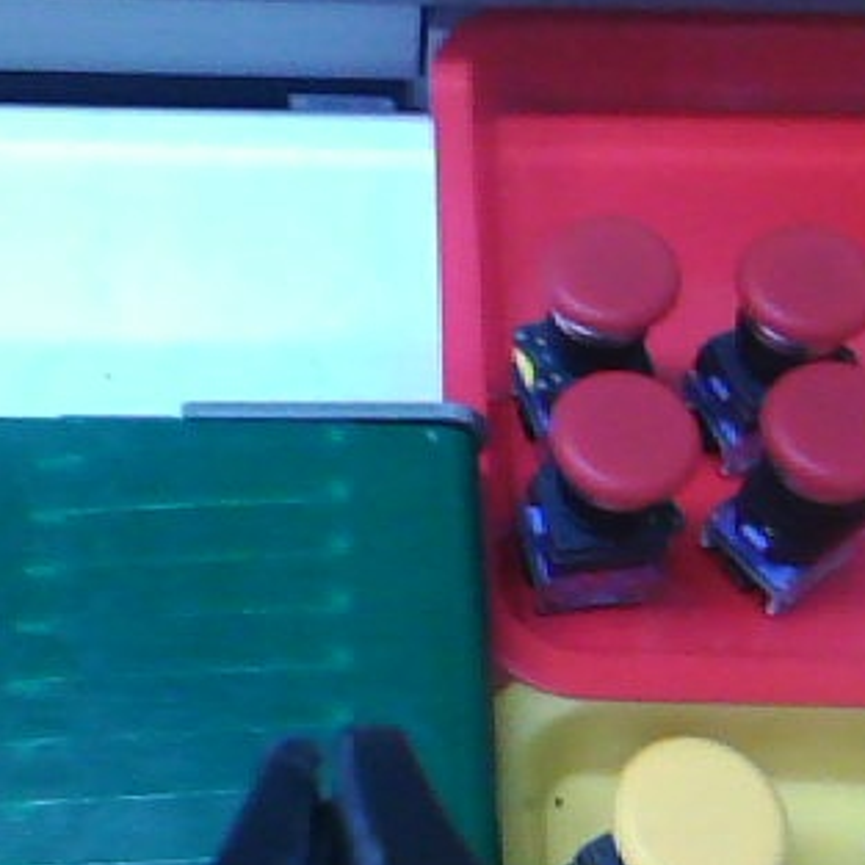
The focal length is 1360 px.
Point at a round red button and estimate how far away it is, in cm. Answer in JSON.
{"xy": [623, 435], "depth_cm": 34.1}
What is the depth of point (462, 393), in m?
0.402
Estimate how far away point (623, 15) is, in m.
0.461
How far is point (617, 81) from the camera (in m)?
0.483
